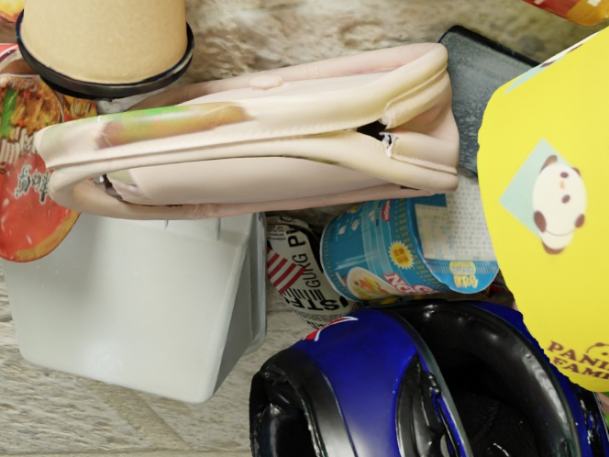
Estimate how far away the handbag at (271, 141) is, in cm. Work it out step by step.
Edges: (49, 170), (453, 114)
Actual size ≈ 21.1 cm
Size in the image = √((453 − 49)² + (170 − 114)²) = 408 px
Focal length ≈ 840 px
Depth = focal length × actual size / size in the image = 840 × 21.1 / 408 = 43.4 cm
